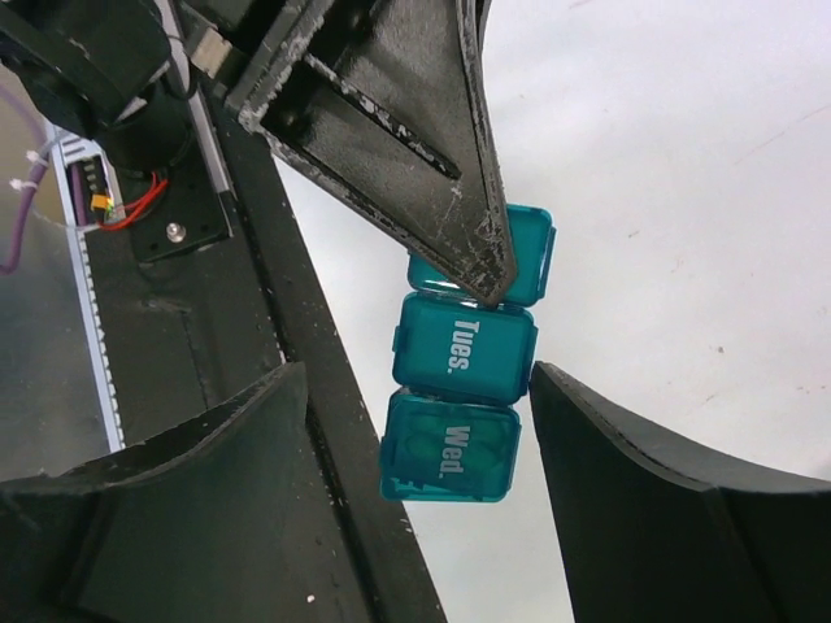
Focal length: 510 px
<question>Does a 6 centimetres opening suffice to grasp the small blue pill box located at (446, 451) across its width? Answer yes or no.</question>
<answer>Yes</answer>
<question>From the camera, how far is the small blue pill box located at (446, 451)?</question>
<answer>The small blue pill box located at (446, 451) sits about 14.3 centimetres away.</answer>
